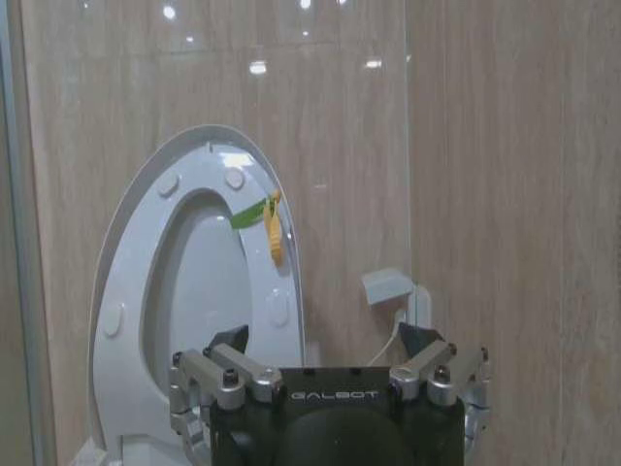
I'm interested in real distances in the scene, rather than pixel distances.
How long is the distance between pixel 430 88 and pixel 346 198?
0.302 metres

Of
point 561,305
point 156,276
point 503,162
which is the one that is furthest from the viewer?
point 156,276

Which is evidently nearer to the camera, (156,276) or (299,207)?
(156,276)

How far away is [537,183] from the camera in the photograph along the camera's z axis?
420 mm

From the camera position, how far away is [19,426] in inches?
33.28

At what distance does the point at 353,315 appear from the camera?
88.4cm

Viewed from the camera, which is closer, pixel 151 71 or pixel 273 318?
pixel 273 318

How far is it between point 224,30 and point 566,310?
2.985ft

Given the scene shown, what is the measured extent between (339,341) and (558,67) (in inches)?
26.47

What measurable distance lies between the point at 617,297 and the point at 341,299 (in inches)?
24.67

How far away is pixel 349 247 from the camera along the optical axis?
34.95 inches

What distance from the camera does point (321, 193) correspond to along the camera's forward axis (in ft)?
2.920

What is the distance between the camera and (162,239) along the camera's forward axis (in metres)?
0.593

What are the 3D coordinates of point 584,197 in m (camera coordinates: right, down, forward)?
(0.302, -0.033, 0.343)

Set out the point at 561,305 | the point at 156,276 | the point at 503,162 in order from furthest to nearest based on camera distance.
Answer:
the point at 156,276 → the point at 503,162 → the point at 561,305

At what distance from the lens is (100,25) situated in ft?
2.848

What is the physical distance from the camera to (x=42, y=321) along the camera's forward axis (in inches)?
35.30

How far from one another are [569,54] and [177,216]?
0.631 m

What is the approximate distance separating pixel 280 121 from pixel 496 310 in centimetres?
64.1

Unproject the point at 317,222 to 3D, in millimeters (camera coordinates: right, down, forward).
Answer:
(10, -30, 891)

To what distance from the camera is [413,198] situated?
0.880 metres

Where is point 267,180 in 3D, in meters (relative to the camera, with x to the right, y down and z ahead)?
(-0.093, -0.084, 0.615)
